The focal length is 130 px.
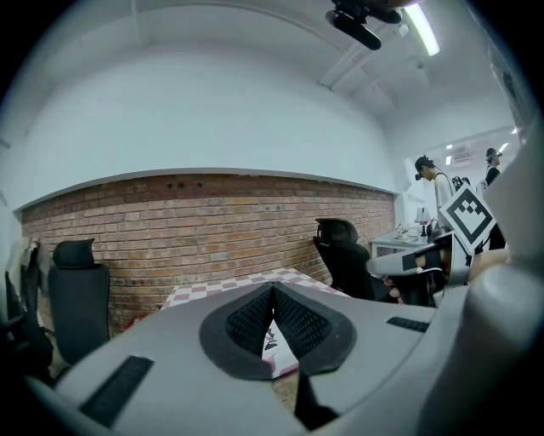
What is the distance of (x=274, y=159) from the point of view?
2.647 ft

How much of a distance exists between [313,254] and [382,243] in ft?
3.506

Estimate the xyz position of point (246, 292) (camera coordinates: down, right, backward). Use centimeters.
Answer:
(5.6, -2.0, -8.9)

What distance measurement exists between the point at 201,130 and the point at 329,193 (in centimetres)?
116.0

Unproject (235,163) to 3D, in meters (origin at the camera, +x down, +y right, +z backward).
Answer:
(-0.327, -0.213, -0.705)

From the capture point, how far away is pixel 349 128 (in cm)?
127.3

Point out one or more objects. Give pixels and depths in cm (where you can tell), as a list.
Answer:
- brick wall [196,226]: 72.2 cm
- book [274,341]

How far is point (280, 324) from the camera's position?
8.7 cm

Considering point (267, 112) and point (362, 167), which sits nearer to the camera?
point (267, 112)

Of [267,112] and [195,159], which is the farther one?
[267,112]

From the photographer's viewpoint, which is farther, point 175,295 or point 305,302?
point 175,295

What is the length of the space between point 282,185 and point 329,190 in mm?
522

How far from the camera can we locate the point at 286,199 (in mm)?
979

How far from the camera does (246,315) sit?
69 mm

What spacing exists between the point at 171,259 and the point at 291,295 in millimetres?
861

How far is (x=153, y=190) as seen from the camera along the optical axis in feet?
2.030

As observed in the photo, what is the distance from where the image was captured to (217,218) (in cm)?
77.4

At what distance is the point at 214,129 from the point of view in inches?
25.95
